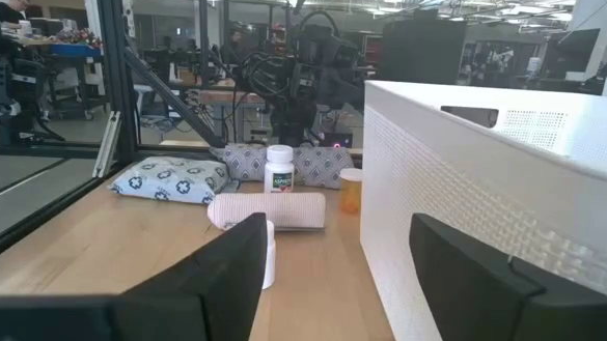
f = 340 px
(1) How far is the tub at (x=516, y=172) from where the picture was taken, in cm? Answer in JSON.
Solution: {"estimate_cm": 14.1}
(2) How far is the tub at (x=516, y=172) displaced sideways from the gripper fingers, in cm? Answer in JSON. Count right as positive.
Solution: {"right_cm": 7.7}
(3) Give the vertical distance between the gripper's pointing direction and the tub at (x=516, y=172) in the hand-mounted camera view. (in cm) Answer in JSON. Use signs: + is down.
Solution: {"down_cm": -1.0}
